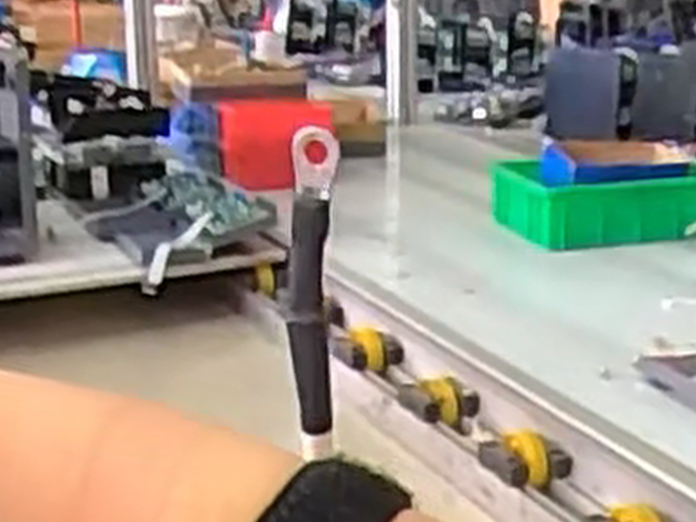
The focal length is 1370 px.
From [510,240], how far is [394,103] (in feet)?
3.072

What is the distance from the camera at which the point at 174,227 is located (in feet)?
5.440

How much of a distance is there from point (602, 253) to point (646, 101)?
0.736 meters

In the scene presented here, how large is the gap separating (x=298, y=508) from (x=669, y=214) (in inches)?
53.88

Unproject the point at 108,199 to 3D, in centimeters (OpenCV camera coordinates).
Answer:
(-30.2, -7.8, 174.7)

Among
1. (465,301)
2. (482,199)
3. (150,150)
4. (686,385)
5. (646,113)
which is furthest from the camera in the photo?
(646,113)

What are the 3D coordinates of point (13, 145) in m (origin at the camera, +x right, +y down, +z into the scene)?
(-0.365, -0.126, 1.517)

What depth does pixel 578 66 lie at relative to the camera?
2311mm

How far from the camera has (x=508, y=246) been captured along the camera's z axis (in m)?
1.608

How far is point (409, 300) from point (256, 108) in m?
0.532

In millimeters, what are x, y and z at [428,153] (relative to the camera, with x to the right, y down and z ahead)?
(127, -167, 2139)

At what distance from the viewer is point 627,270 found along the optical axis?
146.7 centimetres

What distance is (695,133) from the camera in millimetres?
1986

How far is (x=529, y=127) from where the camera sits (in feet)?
7.560

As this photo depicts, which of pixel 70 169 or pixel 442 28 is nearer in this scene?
pixel 70 169

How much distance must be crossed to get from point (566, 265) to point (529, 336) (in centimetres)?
31.4

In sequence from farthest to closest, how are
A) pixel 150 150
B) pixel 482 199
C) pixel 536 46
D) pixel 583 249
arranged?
pixel 536 46, pixel 482 199, pixel 150 150, pixel 583 249

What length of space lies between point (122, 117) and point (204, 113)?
8.28 inches

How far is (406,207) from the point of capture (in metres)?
1.835

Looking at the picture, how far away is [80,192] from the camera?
5.797 ft

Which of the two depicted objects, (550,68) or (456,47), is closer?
(550,68)

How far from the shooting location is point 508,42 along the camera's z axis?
278.8cm
